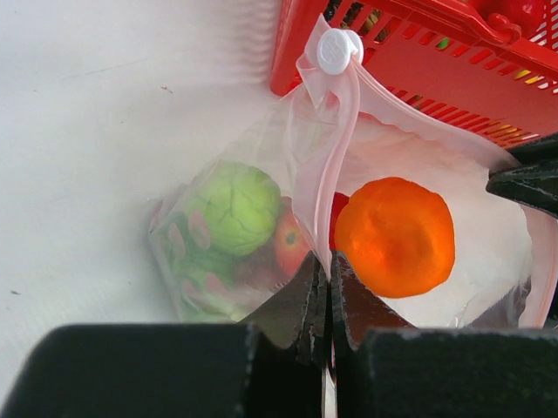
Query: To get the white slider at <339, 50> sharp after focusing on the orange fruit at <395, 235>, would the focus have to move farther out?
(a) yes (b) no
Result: b
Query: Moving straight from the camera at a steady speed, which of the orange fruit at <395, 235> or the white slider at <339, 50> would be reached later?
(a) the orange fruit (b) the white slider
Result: a
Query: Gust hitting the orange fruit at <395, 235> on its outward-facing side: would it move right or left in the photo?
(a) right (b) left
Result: b
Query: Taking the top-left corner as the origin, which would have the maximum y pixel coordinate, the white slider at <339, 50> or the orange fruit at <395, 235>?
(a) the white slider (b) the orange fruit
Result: b
